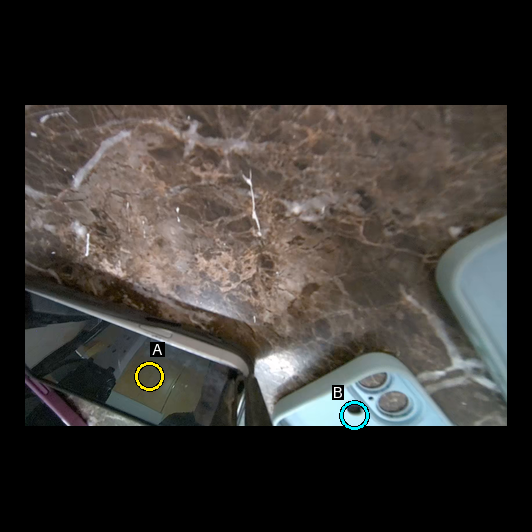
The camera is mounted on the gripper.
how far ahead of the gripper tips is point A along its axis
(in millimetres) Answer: 16 mm
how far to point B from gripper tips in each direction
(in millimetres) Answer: right 61 mm; down 20 mm; back 1 mm
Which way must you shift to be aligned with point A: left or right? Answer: left
